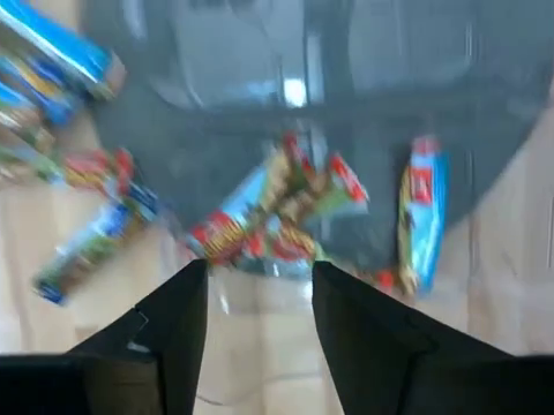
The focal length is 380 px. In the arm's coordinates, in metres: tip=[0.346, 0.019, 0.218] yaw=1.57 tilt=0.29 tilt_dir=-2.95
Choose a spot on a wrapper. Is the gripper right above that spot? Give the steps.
Wrapper: pixel (424, 178)
Going straight down, the gripper lands at: (253, 223)
Gap right in the image: about 0.128 m
Gap up in the image: about 0.033 m
Image right, in the arm's axes = (cos(yaw), sin(yaw)) = (cos(1.57), sin(1.57)) = (0.001, 1.000)
Image up, in the arm's axes = (-sin(yaw), cos(yaw)) = (-1.000, 0.001)
Move = gap right * image right + gap up * image up = 0.128 * (0.001, 1.000) + 0.033 * (-1.000, 0.001) = (-0.033, 0.128) m
Target = tip + move = (0.346, 0.019) + (-0.033, 0.128) = (0.313, 0.147) m
Length of the move = sqrt((-0.033)^2 + 0.128^2) = 0.132 m
Lined up (within 0.02 m)? 0.132 >= 0.02, so no
